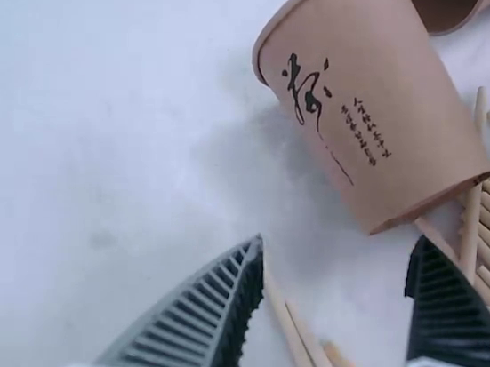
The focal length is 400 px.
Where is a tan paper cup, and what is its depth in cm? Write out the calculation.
Pixel: (347, 59)
Edge pixels: (302, 134), (438, 58)
Size in pixels = √((438 - 302)² + (134 - 58)²) = 156 px
True size ≈ 5.2 cm
Distance = focal length × true size / size in pixels = 400 × 5.2 / 156 = 13.3 cm
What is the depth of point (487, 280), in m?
0.147
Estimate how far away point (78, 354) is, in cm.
15.5
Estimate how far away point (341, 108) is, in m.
0.130
